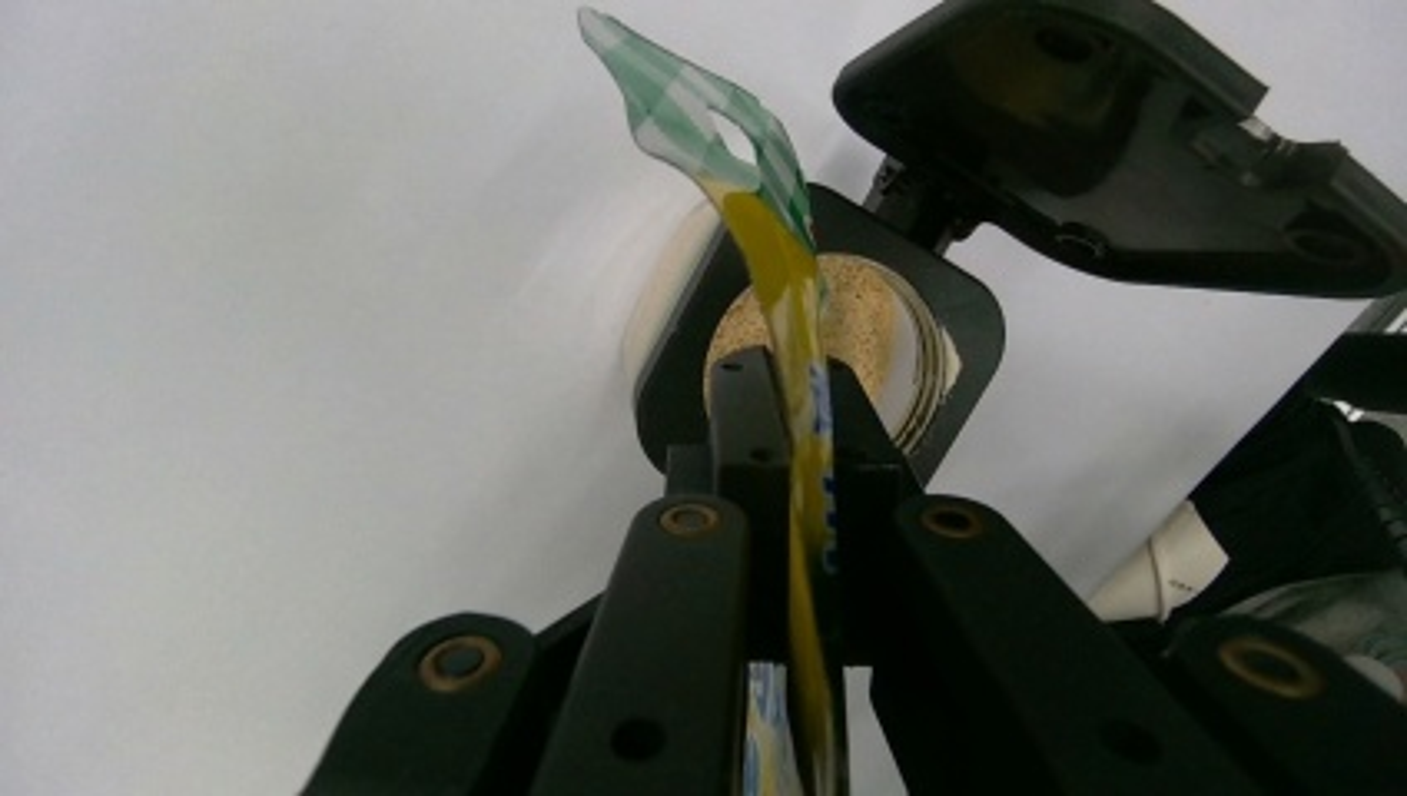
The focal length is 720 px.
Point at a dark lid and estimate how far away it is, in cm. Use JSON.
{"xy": [1063, 107], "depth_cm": 9.9}
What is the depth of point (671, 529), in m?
0.07
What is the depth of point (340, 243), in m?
0.22
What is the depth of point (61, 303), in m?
0.21
